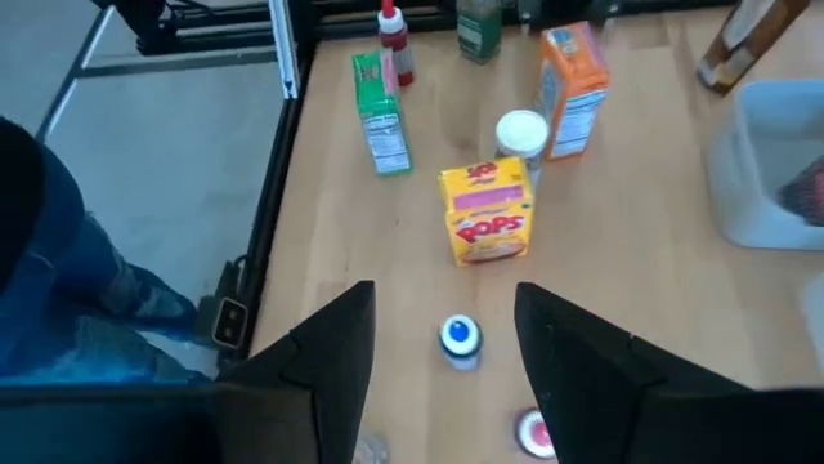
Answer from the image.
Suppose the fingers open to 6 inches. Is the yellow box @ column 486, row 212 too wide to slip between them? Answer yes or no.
no
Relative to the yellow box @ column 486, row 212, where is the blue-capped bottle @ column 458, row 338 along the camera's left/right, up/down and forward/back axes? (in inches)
1.0 inches to the left; 3.7 inches down; 1.2 inches back
